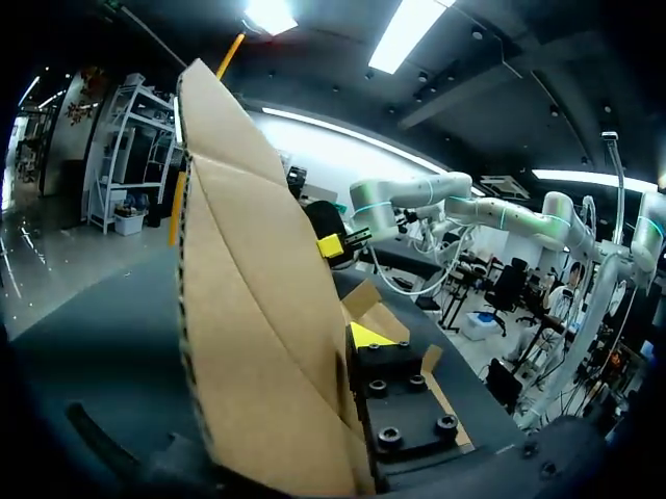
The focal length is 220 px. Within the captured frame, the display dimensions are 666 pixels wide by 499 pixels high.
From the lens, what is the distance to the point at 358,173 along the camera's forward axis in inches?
189.49

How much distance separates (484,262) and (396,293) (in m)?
5.337

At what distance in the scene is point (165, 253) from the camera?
0.390 m

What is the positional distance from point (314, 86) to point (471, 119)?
10.655 feet

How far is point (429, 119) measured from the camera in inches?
146.17

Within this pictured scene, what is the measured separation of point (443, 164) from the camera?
4.603 meters

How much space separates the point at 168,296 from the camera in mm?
265

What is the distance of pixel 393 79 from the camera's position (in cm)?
279.6

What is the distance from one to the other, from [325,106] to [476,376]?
16.416ft

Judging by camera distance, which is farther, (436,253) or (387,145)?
(387,145)

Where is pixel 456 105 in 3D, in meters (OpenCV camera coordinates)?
(2.076, -2.373, 2.782)

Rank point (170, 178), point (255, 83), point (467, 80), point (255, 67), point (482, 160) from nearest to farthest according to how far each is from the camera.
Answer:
point (467, 80) < point (170, 178) < point (255, 67) < point (255, 83) < point (482, 160)

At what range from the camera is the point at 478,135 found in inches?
134.18

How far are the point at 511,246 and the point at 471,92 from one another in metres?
4.979

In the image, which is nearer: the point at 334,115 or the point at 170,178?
the point at 170,178

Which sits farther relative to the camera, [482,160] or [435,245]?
[482,160]

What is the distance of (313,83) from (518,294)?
533.8cm

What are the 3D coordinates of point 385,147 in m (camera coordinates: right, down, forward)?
(1.169, -2.241, 4.635)

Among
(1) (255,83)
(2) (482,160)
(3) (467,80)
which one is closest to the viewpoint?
(3) (467,80)

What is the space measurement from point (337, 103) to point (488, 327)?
489.8 centimetres

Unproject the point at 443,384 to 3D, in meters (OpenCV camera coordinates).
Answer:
(0.168, 0.217, 0.258)

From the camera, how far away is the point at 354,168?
15.711 ft

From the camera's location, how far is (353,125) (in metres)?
4.242
